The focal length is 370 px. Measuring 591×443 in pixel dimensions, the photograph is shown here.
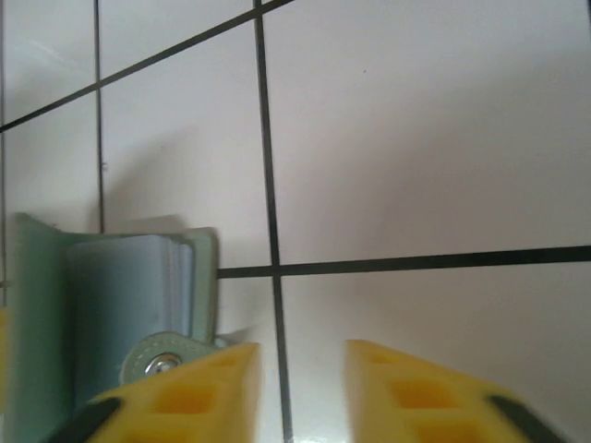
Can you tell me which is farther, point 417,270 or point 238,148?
point 238,148

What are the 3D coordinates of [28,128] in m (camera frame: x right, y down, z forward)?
(-0.162, -0.059, 0.219)

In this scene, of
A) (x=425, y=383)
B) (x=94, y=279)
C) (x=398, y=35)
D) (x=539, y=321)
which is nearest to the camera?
(x=425, y=383)

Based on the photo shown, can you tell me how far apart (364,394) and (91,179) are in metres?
0.176

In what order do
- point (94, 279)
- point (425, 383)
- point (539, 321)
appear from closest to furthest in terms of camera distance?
point (425, 383) → point (539, 321) → point (94, 279)

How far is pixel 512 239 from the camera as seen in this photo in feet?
0.321

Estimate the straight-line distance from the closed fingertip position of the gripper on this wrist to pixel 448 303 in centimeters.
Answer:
4.5

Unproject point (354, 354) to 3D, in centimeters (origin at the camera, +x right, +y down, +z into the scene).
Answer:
(1.3, 2.9, 8.2)

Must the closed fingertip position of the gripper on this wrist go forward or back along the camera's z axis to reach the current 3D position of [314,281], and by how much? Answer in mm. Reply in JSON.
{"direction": "forward", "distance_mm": 32}

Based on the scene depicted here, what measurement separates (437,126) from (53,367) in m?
0.169

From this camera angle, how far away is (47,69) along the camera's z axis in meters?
0.211

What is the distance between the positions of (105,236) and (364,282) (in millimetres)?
128

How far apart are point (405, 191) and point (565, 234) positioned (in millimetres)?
42

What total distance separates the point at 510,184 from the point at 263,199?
80 mm

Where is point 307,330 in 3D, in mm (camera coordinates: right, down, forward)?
(4, 36, 126)

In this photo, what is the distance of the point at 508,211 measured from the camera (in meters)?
0.099

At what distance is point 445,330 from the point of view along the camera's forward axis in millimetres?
105

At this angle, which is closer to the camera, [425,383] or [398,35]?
[425,383]

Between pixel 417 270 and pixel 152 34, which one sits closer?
pixel 417 270

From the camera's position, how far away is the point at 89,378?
0.536 ft

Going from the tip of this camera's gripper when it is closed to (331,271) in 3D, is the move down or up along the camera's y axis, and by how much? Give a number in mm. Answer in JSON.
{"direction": "up", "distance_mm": 19}

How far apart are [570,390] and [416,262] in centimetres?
4.8

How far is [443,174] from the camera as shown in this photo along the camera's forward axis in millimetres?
107

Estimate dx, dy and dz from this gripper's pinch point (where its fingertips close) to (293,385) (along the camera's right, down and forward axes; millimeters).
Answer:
(-3, 22, 35)

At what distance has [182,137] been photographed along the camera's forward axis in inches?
6.20

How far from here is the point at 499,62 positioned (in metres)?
0.101

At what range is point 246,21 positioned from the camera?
0.471 ft
